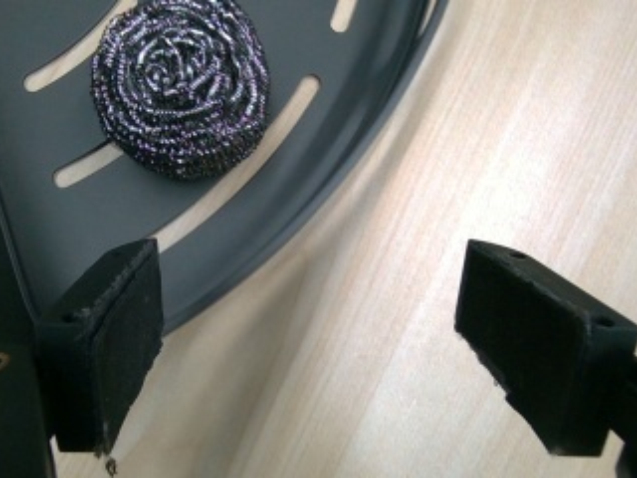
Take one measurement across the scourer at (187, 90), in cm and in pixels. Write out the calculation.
True size ~ 5.5 cm
Edges: (92, 90), (267, 90)
Size in the image = 267 - 92 = 175 px
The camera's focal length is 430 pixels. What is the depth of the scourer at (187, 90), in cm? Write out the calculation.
Distance = focal length * true size / size in the image = 430 * 5.5 / 175 = 13.5 cm
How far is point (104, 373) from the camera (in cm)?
6.9
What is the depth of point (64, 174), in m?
0.166
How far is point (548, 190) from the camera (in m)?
0.170
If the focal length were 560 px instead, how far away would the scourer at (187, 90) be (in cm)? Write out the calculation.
Distance = focal length * true size / size in the image = 560 * 5.5 / 175 = 17.6 cm
